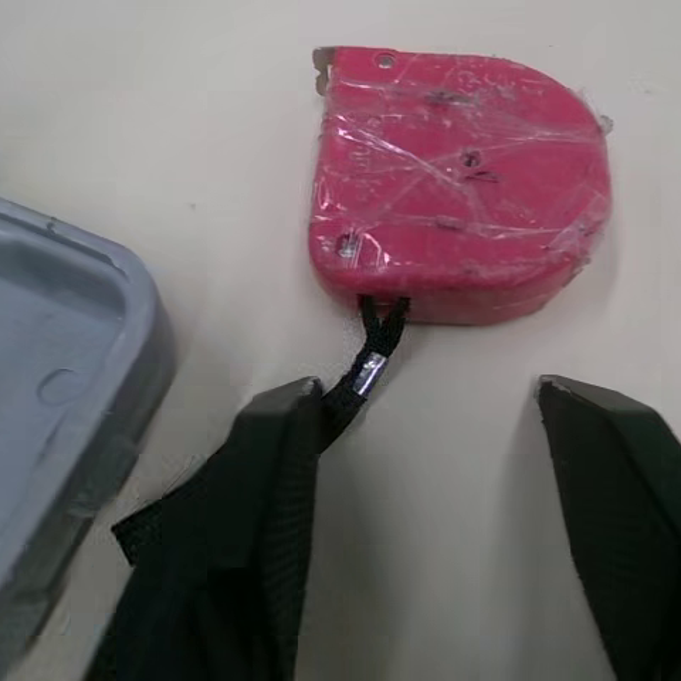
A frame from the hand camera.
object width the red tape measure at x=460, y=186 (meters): 0.056
